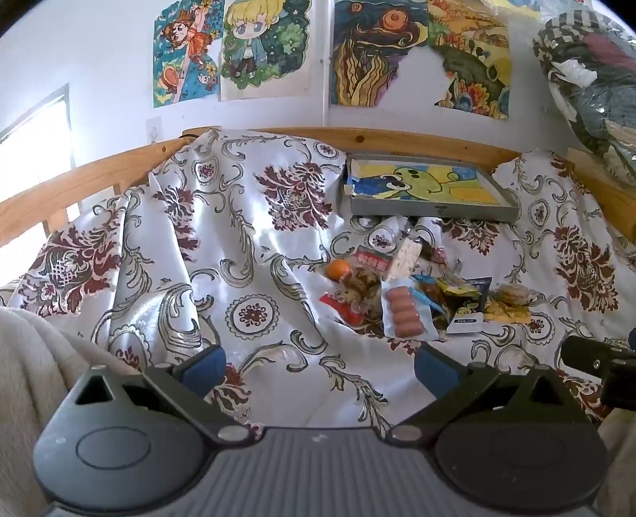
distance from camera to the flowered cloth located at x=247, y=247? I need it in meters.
It's roughly 0.405 m from the lens.
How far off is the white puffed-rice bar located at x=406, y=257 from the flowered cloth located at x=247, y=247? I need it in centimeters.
About 22.5 cm, straight-line.
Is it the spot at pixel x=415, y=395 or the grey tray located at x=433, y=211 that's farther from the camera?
That's the grey tray located at x=433, y=211.
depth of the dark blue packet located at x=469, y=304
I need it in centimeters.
I'd estimate 35.6 cm.
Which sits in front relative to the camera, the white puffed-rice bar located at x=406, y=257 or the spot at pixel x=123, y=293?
The spot at pixel x=123, y=293, I think.
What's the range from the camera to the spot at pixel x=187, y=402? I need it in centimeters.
I'd estimate 7.0 cm.
